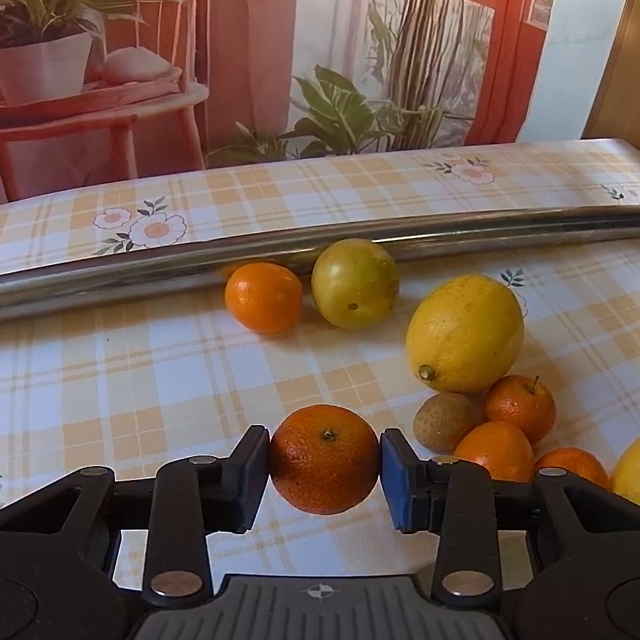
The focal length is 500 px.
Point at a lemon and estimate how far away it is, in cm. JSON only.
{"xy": [464, 334], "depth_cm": 21.1}
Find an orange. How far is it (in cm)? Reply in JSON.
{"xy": [262, 293], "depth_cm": 24.5}
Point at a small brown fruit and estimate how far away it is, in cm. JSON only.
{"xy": [446, 418], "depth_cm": 20.7}
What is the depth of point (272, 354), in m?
0.25
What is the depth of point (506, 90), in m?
0.67
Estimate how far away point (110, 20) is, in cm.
48.2
